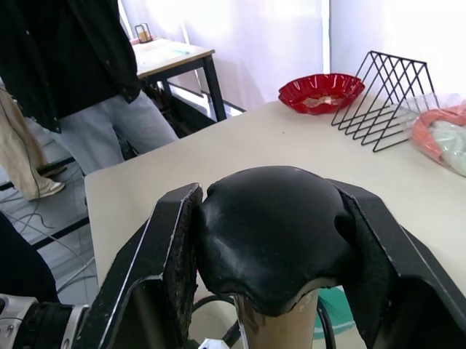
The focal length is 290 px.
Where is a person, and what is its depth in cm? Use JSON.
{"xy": [80, 72], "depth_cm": 89.8}
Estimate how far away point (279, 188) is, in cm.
7.3
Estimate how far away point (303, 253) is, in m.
0.062
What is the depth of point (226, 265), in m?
0.064
